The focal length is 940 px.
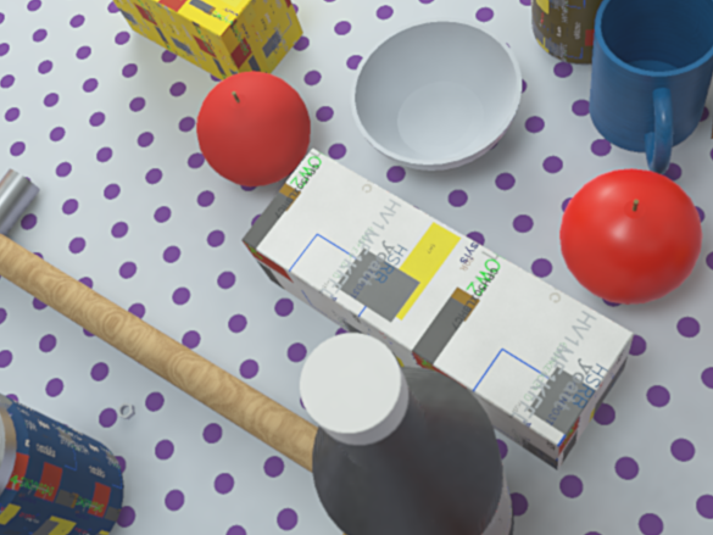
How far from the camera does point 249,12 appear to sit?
631 millimetres

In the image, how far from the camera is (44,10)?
75.7 centimetres

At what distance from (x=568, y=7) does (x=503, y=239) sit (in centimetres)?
15.0

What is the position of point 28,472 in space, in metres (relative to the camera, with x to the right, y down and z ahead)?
(-0.167, 0.104, 0.475)

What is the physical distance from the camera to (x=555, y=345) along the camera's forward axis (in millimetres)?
506

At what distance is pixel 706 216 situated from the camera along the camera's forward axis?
590 mm

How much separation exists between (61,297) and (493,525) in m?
0.345

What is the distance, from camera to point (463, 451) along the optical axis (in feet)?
1.149

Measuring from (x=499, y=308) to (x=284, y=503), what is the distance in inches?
7.03

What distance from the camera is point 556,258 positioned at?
59.7cm

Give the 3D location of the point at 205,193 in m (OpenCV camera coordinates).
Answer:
(-0.107, -0.053, 0.663)

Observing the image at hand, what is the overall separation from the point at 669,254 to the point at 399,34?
0.237 metres

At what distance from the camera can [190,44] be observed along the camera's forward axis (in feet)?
2.200

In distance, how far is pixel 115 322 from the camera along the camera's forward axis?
1.998ft

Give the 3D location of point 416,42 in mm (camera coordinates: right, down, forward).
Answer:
(41, -155, 644)

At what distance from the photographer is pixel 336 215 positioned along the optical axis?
55.9 cm
